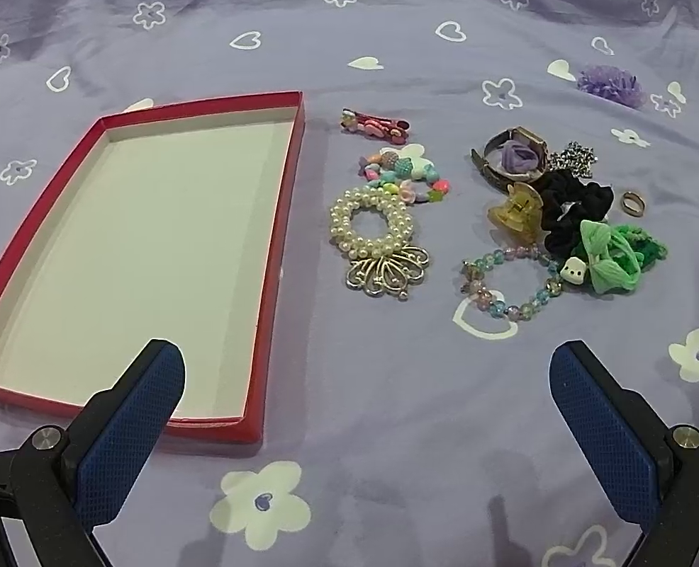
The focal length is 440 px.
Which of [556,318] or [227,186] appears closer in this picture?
[556,318]

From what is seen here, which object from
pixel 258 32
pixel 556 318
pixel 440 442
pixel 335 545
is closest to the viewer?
pixel 335 545

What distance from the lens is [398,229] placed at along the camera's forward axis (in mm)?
273

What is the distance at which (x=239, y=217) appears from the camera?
0.295 meters

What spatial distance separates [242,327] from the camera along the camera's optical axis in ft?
0.780

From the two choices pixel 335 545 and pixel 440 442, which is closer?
pixel 335 545

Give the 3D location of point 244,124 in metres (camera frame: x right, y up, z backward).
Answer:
(-0.096, 0.141, -0.367)

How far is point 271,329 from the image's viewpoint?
23.1cm

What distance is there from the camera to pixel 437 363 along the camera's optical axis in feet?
0.719

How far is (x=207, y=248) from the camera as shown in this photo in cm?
27.9

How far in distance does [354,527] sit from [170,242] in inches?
8.59

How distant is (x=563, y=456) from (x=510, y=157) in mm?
220

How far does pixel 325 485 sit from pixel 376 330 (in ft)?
0.308

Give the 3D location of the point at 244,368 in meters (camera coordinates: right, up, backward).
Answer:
(-0.054, -0.045, -0.221)

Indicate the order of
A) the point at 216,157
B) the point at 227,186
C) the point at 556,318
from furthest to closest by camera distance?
1. the point at 216,157
2. the point at 227,186
3. the point at 556,318

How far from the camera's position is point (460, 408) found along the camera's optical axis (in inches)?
7.81

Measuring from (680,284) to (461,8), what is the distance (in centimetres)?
43.7

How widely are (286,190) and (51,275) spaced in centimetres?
18.9

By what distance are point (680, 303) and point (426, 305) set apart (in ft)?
0.567

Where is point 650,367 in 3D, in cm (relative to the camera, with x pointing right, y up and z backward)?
(16.6, -5.3, -20.1)

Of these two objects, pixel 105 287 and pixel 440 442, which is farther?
pixel 105 287

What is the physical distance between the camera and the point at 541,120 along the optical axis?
0.364 m

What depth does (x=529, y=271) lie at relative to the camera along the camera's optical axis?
0.259 meters
